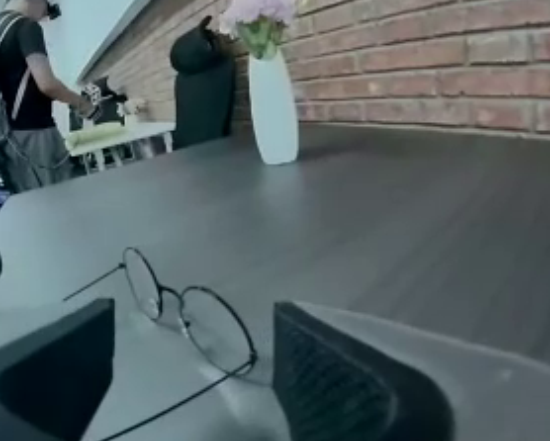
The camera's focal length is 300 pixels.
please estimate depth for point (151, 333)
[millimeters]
193
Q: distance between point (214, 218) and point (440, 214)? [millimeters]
243
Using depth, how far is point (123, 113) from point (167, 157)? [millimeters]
1468
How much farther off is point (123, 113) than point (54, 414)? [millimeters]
1730
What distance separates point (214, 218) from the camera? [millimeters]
352
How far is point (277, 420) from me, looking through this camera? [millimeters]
142
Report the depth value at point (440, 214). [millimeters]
302
